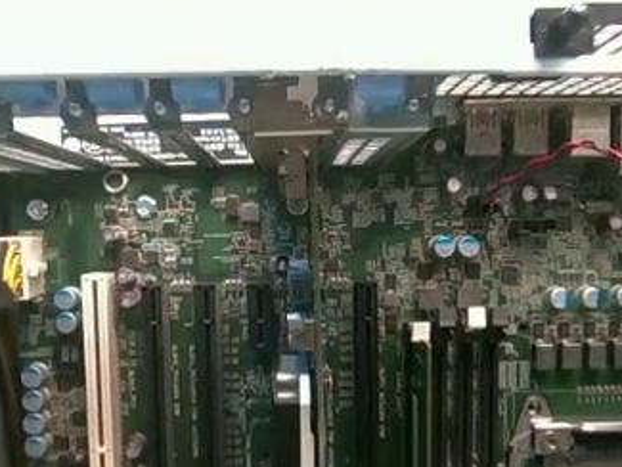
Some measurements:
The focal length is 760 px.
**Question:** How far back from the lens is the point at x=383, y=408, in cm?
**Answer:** 29.4 centimeters

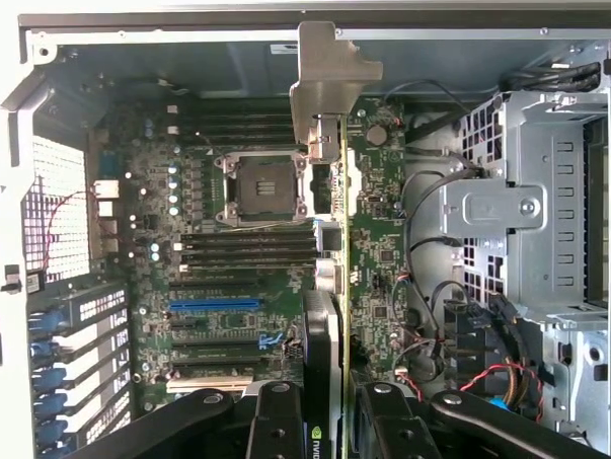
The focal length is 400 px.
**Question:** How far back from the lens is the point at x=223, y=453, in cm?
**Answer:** 9.4 centimeters

